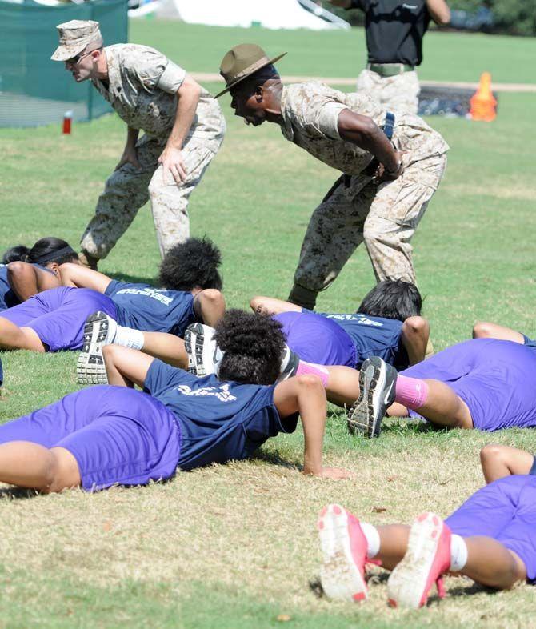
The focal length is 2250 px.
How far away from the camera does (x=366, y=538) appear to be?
22.7 ft

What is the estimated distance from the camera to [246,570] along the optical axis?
294 inches

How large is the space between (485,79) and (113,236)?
29.9 meters

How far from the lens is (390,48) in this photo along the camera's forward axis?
23.4 m

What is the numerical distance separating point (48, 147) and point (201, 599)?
2609 cm

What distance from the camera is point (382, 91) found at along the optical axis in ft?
77.0

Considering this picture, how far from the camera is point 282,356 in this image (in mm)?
10117

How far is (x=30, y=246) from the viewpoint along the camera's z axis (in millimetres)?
19922

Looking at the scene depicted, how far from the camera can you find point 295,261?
20.4 meters

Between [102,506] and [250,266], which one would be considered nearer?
[102,506]

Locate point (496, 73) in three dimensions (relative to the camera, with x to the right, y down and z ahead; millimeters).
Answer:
(7446, -7863, 73375)

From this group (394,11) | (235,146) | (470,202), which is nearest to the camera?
(394,11)

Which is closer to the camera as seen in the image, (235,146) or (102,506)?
(102,506)

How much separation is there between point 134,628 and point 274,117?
7195 millimetres

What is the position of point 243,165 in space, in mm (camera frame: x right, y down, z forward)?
(-354, -2163, 32625)

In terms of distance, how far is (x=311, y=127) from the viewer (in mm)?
13336

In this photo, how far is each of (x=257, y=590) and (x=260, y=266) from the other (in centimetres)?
1254

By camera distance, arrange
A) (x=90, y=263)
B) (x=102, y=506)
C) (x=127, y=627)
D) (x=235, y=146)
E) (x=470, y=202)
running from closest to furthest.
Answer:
(x=127, y=627) → (x=102, y=506) → (x=90, y=263) → (x=470, y=202) → (x=235, y=146)

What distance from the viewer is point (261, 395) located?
365 inches

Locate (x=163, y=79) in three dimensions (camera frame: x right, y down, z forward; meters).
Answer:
(-0.74, -1.67, 15.98)

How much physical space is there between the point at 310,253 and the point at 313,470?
20.1 ft

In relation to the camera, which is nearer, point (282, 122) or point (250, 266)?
point (282, 122)

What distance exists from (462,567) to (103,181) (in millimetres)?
21531
